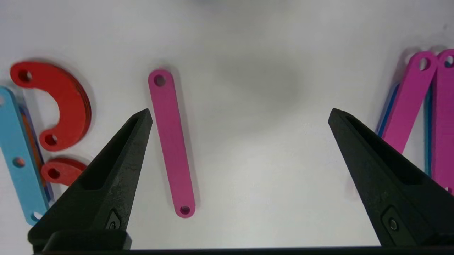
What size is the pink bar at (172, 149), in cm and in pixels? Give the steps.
True size ≈ 12.8 cm
Opposite edges: (158, 69), (185, 217)
Size in the image = √((185 - 158)² + (217 - 69)²) = 150 px
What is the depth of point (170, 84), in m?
0.173
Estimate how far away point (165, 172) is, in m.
0.198
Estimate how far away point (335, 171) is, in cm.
20.1
